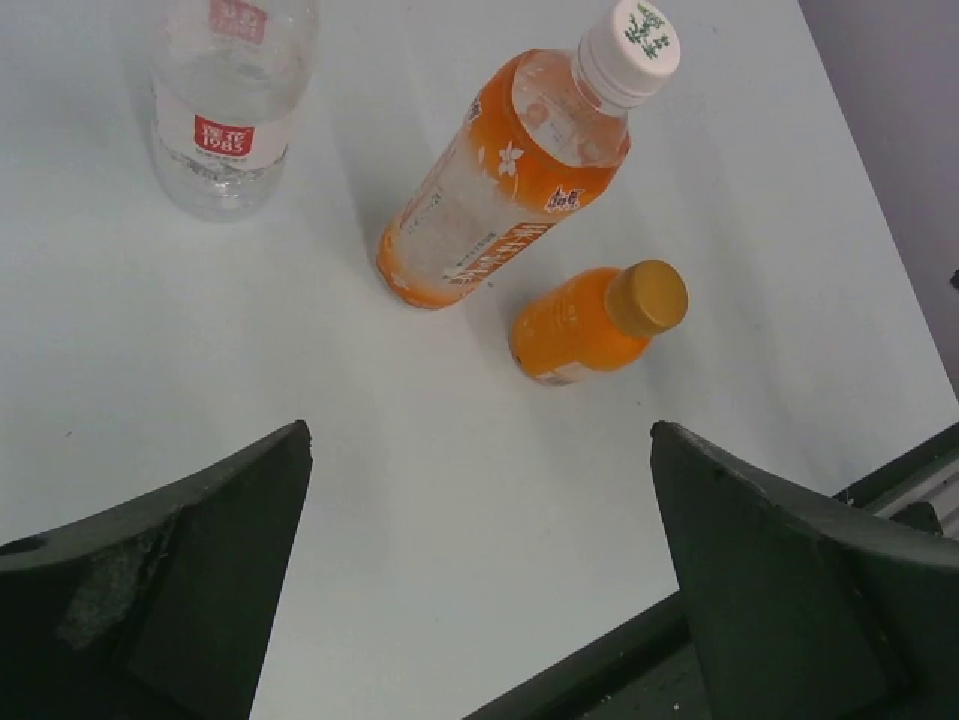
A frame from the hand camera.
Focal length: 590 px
If the robot must leave behind whichever item appears nearer the bottom of the photo, which of the white cap at [631, 48] or the short squat orange plastic bottle at [588, 329] does it take? Return JSON. -> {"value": "the white cap"}
A time-of-flight sensor at the camera times light round trips. Which gives the shorter round trip: the short squat orange plastic bottle at [588, 329] or the white cap at [631, 48]? Return JSON. -> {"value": "the white cap"}
On which side of the short squat orange plastic bottle at [588, 329], left or right as the camera sees it, should a brace go so it doesn't tip when the gripper pulls it sideways? Return JSON. -> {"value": "left"}
